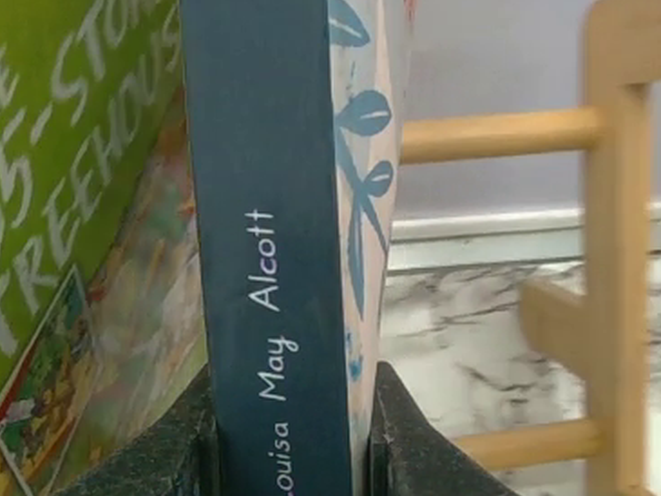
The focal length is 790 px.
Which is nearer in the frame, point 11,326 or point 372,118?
point 372,118

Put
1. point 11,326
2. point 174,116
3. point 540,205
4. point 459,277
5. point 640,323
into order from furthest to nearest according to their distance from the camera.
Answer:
point 540,205, point 459,277, point 640,323, point 174,116, point 11,326

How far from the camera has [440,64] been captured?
337 millimetres

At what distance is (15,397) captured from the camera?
0.143 meters

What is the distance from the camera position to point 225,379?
0.319ft

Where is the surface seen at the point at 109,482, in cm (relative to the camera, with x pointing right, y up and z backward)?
(-2.5, -2.6, -8.7)

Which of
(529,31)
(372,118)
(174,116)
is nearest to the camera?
(372,118)

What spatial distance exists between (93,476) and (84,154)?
0.264ft

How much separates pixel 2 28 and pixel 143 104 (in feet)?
0.174

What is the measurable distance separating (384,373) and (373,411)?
0.068 feet

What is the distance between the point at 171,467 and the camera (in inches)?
3.55

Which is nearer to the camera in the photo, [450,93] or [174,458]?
[174,458]

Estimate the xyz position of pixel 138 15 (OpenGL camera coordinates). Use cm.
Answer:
(-4.0, 4.8, -16.5)

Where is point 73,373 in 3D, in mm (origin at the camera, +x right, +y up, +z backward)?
(-53, -26, -162)

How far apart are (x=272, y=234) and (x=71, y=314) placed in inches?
3.18

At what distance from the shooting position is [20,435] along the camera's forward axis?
14.7cm

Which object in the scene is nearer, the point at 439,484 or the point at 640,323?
the point at 439,484

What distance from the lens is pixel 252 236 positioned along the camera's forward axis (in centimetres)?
9.3

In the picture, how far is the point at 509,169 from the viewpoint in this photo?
40.0 cm

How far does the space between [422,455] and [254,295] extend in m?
0.028

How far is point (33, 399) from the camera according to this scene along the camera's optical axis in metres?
0.149

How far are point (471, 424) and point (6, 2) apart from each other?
0.272m

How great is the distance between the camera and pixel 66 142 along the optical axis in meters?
0.146
